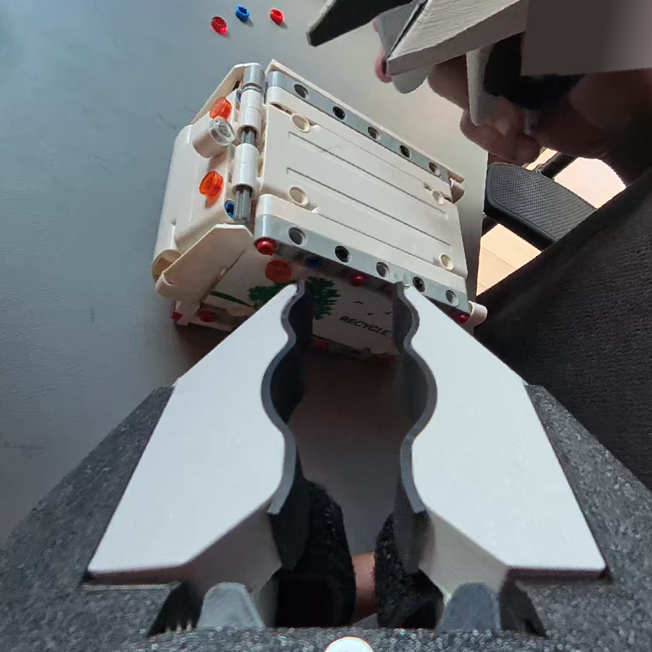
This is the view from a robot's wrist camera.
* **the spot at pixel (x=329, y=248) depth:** 0.14 m
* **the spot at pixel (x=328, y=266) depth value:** 0.15 m
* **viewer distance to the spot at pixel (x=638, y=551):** 0.06 m
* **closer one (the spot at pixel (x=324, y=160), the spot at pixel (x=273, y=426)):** the spot at pixel (x=273, y=426)
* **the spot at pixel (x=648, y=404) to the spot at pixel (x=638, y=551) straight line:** 0.14 m
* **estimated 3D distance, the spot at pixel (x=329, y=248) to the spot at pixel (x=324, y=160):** 0.04 m
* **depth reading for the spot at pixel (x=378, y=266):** 0.16 m
